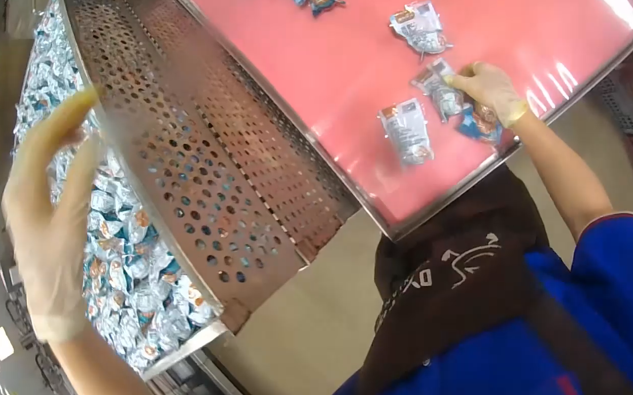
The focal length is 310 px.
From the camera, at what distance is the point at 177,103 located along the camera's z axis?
16.67 inches

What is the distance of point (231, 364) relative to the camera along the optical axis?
2149 millimetres

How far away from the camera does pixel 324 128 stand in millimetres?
659

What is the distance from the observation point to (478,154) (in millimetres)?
572

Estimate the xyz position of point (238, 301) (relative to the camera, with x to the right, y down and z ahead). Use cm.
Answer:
(-7.9, 10.2, 29.3)

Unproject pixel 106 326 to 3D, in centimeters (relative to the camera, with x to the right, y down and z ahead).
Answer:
(-45.0, 25.6, 50.8)

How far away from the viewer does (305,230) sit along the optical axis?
463 mm

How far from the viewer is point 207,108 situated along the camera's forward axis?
0.466m

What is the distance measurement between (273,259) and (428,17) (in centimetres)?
49.7

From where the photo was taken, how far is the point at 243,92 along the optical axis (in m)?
0.602

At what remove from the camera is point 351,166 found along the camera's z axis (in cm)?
63.9

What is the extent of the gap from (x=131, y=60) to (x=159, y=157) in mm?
212

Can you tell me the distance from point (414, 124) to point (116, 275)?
550 mm

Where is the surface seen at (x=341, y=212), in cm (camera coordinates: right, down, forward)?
(4.6, 2.9, 58.5)

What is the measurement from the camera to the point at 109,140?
0.299 meters
